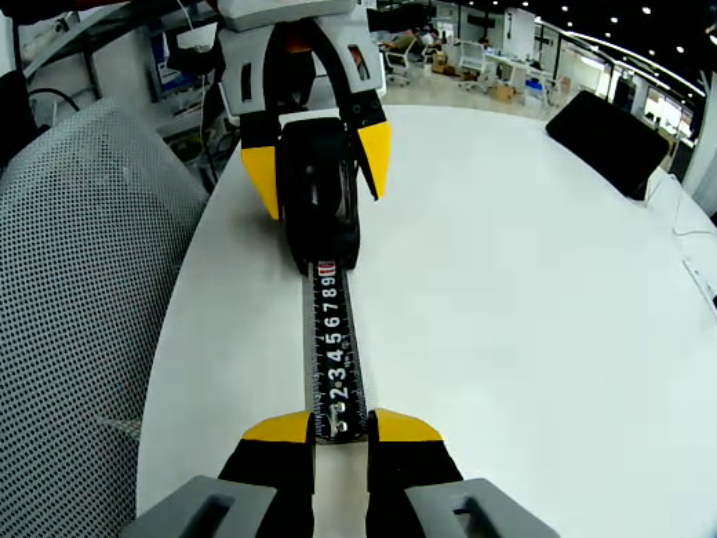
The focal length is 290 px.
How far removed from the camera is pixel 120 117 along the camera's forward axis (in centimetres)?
17.8

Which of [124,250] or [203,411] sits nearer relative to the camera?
[203,411]

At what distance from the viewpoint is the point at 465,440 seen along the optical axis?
11.7 centimetres

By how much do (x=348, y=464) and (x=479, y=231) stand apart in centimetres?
19.2

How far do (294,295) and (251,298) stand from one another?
0.092 ft

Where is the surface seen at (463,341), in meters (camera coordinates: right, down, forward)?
(0.061, 0.041, 0.156)

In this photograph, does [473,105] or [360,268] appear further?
[473,105]

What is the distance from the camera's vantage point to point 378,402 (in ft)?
0.436

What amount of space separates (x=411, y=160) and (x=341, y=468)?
11.52 inches

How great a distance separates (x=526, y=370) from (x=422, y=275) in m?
0.091

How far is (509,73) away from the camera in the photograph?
2.700m

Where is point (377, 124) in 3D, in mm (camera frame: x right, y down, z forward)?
(12, -88, 163)

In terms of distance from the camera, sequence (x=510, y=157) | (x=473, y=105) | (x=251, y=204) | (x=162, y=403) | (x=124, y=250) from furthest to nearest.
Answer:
(x=473, y=105) > (x=510, y=157) > (x=251, y=204) > (x=124, y=250) > (x=162, y=403)

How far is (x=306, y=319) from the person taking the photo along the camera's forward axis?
0.546ft

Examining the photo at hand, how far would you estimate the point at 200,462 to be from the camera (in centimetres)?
10.5

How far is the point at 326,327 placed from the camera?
15.1 centimetres

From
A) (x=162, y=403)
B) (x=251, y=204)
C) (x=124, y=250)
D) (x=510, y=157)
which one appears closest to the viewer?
(x=162, y=403)

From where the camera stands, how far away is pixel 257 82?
0.461 ft

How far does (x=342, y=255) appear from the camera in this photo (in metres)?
0.180

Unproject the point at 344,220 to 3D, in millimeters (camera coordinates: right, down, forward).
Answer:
(-8, -29, 168)

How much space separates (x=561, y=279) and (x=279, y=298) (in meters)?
0.208

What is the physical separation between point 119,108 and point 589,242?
473 mm

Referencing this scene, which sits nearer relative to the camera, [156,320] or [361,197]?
[156,320]
